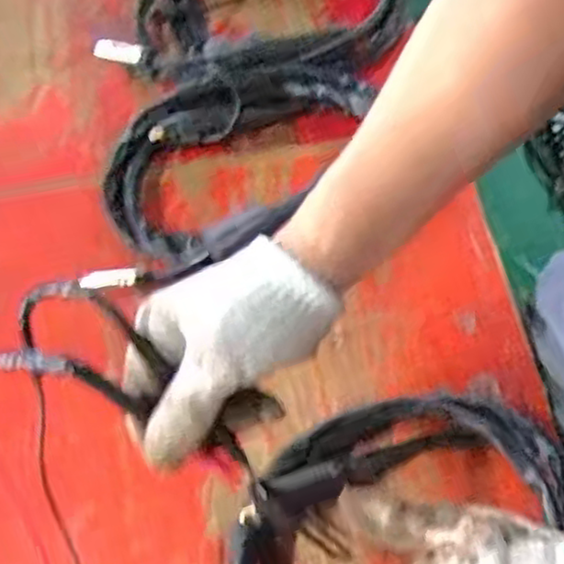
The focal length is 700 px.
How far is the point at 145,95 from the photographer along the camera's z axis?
811 mm

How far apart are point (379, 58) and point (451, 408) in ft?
1.381

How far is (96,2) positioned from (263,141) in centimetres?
32.0

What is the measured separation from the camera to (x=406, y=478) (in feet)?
1.944

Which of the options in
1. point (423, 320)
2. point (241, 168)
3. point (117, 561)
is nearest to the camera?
point (117, 561)

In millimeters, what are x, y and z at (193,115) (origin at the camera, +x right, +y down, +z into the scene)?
(-89, -171, 769)

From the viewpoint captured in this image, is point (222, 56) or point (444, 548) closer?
point (444, 548)

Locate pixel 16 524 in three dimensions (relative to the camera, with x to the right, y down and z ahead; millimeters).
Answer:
(-231, 215, 630)

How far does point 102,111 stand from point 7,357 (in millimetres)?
474

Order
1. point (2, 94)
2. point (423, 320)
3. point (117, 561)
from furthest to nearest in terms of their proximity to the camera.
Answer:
point (2, 94) → point (423, 320) → point (117, 561)

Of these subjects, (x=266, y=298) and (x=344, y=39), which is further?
(x=344, y=39)

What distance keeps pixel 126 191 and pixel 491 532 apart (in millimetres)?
495

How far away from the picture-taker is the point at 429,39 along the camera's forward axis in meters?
0.409

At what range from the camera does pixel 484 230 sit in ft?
2.300

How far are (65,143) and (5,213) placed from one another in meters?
0.112

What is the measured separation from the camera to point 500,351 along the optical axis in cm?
68.6

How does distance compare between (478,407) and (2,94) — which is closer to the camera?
(478,407)

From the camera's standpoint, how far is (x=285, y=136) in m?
0.783

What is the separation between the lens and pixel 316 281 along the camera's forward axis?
1.255 ft

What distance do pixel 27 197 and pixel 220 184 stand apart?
0.640ft

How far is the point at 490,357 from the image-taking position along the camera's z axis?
2.247 feet

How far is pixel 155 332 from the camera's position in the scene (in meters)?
0.386

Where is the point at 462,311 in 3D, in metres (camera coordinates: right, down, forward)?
(0.184, 0.031, 0.700)
